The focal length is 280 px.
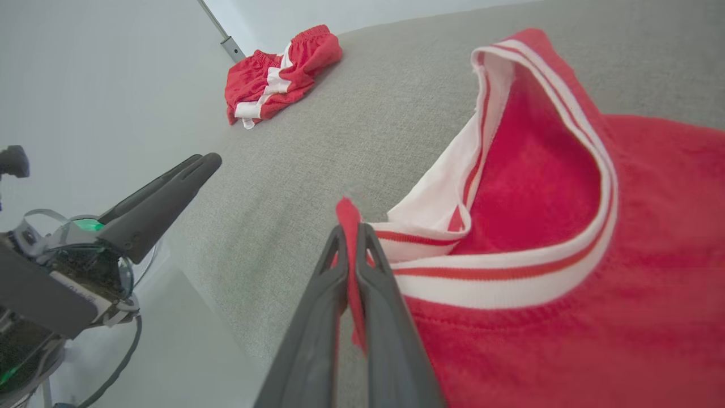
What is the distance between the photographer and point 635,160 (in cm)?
12.5

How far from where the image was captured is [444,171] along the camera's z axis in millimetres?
159

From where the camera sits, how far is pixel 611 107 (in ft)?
0.524

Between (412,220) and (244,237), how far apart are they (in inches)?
7.76

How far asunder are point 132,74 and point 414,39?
893 millimetres

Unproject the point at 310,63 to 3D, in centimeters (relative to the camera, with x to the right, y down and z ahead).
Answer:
(-6.9, -21.0, 36.0)

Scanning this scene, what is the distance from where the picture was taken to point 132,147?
2.754 ft

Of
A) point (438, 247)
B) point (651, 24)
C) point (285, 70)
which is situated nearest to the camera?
point (438, 247)

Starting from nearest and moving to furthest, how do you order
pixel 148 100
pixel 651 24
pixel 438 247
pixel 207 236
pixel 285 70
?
pixel 438 247 < pixel 651 24 < pixel 207 236 < pixel 285 70 < pixel 148 100

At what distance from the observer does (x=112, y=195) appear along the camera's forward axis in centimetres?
84.0

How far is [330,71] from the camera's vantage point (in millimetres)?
391

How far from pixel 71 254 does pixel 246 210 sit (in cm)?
16.3

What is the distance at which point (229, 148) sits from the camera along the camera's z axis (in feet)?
1.359

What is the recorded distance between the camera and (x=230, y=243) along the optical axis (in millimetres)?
290

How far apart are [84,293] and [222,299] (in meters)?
0.121

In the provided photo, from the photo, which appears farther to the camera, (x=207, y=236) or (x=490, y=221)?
(x=207, y=236)

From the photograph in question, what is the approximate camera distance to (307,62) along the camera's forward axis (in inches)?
14.08

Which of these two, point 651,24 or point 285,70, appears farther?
point 285,70

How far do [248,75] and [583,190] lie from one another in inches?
20.64

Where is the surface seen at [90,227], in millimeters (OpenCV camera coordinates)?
(-163, 2, 159)

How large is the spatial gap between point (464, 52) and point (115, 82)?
983mm

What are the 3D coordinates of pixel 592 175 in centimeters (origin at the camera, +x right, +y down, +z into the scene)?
(10.6, -2.2, 12.6)

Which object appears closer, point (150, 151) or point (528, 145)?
point (528, 145)
